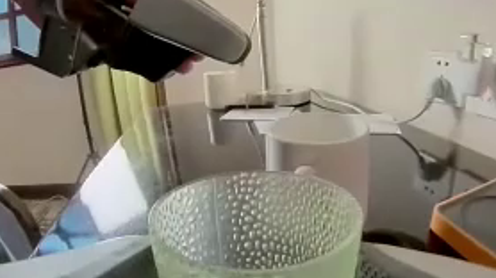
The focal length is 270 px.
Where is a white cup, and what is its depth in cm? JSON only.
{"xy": [327, 145], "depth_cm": 17.6}
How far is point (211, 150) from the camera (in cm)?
42.1
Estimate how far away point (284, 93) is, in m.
0.690
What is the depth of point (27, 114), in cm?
144.6
